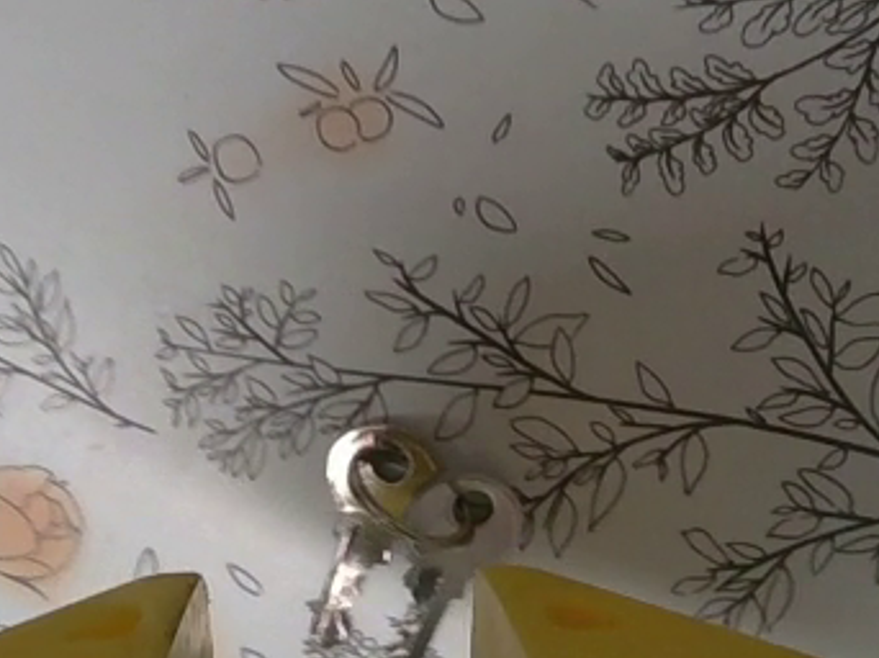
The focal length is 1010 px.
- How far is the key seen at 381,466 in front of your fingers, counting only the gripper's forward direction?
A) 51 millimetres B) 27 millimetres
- B) 27 millimetres
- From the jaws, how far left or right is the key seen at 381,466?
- 5 millimetres right
